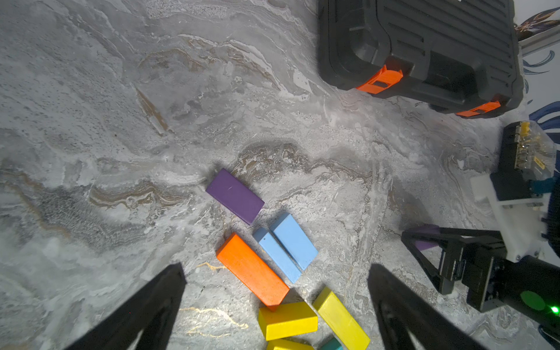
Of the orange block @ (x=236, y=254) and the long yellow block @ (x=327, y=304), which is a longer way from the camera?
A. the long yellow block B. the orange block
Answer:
A
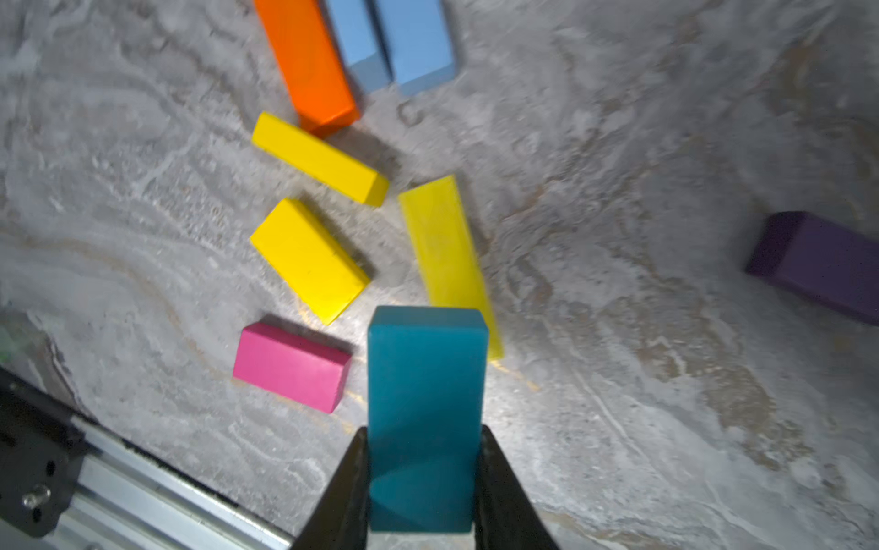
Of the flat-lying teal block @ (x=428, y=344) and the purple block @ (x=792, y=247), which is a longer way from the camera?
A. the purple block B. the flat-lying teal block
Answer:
A
